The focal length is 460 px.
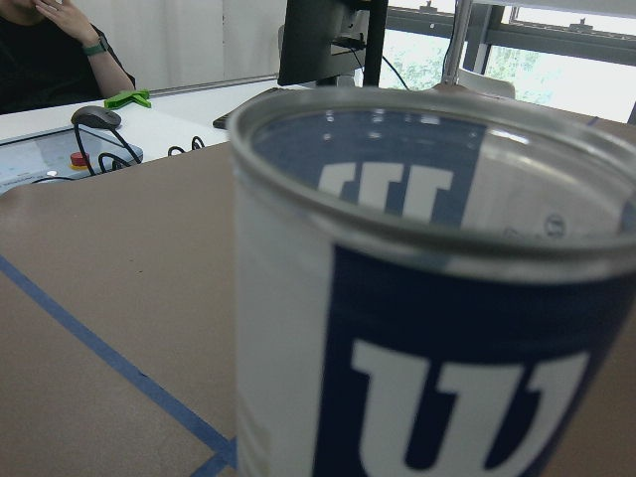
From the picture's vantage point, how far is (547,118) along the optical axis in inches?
8.36

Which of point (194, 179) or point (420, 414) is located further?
point (194, 179)

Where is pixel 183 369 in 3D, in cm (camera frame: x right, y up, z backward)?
(-9.0, -8.6, -30.8)

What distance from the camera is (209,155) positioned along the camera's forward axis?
656mm

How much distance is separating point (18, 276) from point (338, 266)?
14.85 inches

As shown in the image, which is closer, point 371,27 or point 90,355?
point 90,355

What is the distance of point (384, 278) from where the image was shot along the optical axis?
8.4 centimetres

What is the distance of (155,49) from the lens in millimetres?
2360

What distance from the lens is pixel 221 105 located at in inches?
50.72

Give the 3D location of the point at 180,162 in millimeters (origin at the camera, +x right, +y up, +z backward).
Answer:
(-186, 105, -625)

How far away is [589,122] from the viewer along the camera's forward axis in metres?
1.04

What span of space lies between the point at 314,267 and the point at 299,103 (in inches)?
1.67

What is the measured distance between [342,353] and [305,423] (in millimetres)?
23

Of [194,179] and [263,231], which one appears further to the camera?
[194,179]

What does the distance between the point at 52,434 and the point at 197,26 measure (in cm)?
230.7

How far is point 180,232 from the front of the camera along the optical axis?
46.5cm

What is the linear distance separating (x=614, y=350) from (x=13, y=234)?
0.53m

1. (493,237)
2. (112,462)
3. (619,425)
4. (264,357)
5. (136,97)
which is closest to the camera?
(493,237)

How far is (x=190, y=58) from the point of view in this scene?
90.94 inches

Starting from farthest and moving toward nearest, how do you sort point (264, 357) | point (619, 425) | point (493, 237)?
point (619, 425)
point (264, 357)
point (493, 237)

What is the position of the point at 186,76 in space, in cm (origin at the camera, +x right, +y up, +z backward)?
(-67.5, 84.3, -236.5)

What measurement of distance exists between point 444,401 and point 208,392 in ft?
0.76

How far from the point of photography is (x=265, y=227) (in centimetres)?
9.3
